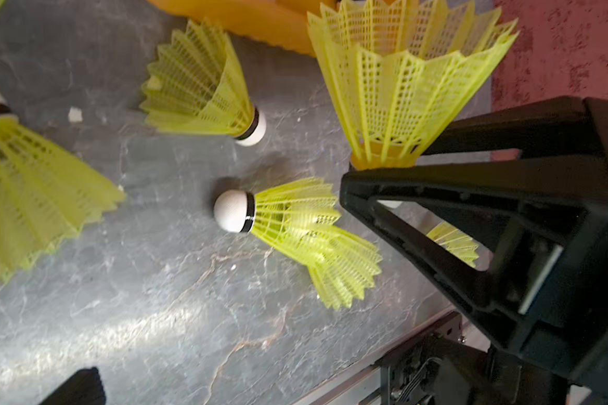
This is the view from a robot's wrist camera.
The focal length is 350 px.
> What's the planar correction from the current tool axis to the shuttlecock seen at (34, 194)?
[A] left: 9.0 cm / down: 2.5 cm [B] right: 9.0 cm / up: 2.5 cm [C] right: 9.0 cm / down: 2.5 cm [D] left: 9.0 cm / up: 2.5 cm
[D]
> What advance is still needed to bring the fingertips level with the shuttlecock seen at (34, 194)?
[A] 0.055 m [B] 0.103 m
[A]
